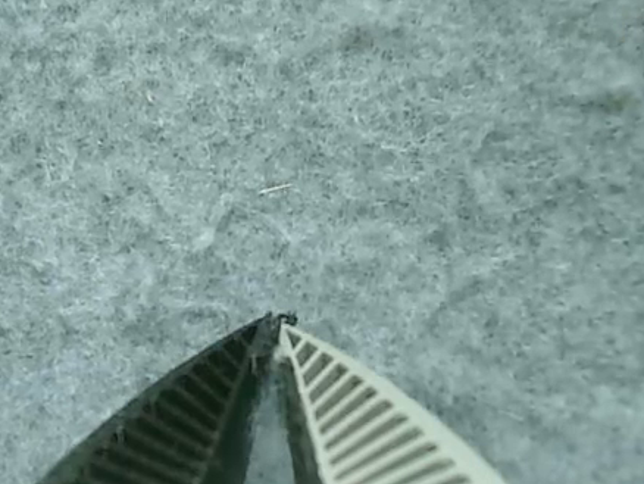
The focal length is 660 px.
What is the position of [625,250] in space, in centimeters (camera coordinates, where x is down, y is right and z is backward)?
(0.2, 5.9, -13.2)

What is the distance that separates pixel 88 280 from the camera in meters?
0.144

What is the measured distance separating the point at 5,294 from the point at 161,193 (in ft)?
0.139

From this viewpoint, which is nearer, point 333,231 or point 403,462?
point 403,462

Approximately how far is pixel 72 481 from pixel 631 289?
0.105 m

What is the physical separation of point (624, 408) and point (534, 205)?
0.042 metres

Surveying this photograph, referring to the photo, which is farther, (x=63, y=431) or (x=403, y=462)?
(x=63, y=431)

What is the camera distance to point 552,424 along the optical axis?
0.130 metres

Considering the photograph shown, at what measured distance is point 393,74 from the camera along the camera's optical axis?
5.53 inches

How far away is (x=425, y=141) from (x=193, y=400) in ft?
0.232

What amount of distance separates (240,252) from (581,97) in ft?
0.249

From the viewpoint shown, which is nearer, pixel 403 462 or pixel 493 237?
pixel 403 462

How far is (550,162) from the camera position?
13.5 centimetres

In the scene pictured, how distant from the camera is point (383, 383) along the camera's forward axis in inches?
4.21

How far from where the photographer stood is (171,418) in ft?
0.328

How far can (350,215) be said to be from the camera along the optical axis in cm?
13.9

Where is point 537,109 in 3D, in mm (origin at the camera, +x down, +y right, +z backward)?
(-27, 43, -136)

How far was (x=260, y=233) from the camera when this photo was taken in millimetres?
140

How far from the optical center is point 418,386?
0.438 ft

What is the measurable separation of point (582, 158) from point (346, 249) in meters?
0.050

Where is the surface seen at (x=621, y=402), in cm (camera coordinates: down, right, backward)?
(3.0, 5.6, -12.9)
